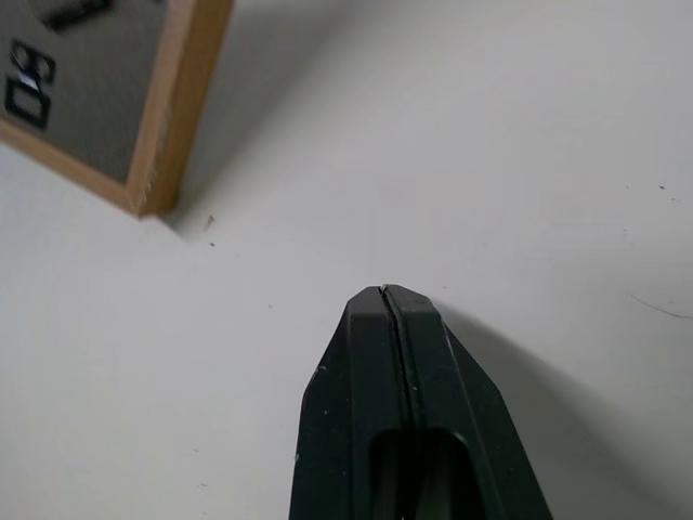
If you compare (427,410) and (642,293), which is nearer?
(427,410)

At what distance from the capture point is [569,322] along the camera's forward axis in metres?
0.096

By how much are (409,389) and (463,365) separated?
1.1cm

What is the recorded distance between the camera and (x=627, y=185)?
99 mm

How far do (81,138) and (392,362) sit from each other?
0.450 feet

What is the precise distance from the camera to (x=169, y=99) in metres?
0.133

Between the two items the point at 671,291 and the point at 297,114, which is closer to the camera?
the point at 671,291

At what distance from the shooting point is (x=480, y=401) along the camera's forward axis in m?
0.063

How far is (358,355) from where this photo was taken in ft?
0.222

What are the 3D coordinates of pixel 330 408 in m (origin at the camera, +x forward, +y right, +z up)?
(0.062, -0.002, -0.022)

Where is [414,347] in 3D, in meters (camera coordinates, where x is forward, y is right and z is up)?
(0.069, 0.012, -0.014)

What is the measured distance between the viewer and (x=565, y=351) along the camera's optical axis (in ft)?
0.311

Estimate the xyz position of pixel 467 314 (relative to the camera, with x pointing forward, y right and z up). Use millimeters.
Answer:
(105, 31, -14)

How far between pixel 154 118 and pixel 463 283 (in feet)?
0.353

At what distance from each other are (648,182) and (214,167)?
0.132 meters

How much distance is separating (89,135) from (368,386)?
135mm

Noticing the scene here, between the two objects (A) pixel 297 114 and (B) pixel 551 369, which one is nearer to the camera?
(B) pixel 551 369

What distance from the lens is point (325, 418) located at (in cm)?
6.1

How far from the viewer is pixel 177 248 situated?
0.512 ft

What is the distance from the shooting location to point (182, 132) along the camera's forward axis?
14.3cm

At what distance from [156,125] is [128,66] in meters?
0.020

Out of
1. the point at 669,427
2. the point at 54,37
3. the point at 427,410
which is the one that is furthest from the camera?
the point at 54,37

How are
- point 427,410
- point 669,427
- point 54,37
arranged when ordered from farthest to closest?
point 54,37, point 669,427, point 427,410
